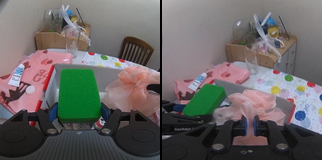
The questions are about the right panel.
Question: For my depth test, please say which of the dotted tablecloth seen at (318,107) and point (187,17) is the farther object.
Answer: point (187,17)

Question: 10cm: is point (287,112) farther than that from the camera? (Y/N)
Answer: Y

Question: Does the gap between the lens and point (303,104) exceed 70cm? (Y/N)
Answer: N

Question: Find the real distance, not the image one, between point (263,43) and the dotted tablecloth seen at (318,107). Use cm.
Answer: 48.4cm

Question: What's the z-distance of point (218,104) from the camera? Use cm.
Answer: 25.3cm

